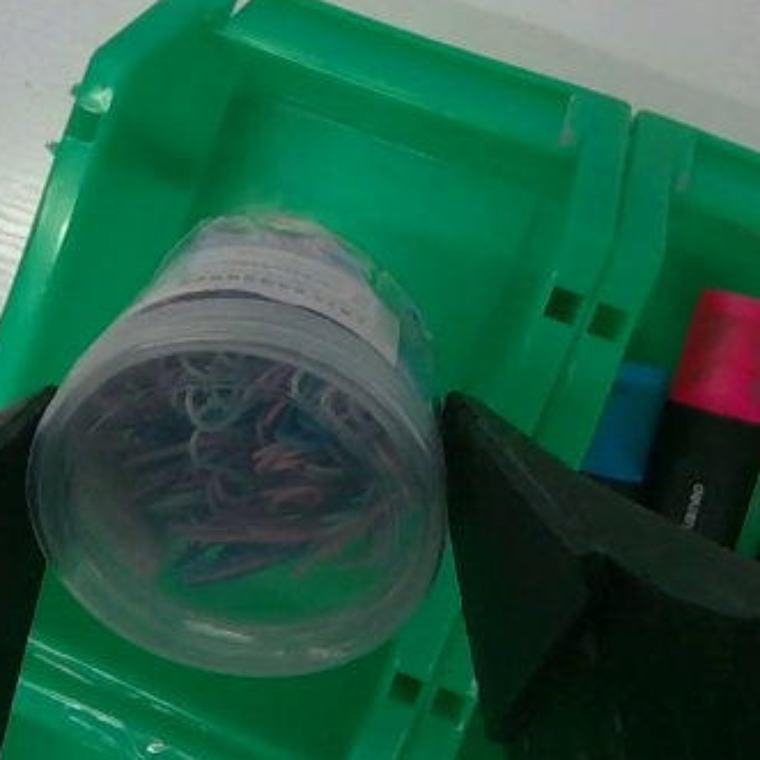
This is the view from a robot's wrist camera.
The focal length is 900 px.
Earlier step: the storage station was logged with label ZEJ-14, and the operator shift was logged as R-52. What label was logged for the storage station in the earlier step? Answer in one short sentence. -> The storage station was logged with label ZEJ-14.
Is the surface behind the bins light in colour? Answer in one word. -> Yes
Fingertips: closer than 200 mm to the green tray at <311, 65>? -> yes
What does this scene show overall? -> Two dark gripper fingers are on either side of a clear plastic jar holding many small, thin, colourful items, above a green plastic bin. To the right, another green bin holds black objects with pink and blue ends. A pale surface is visible behind the bins.
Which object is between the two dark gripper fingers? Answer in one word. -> Jar
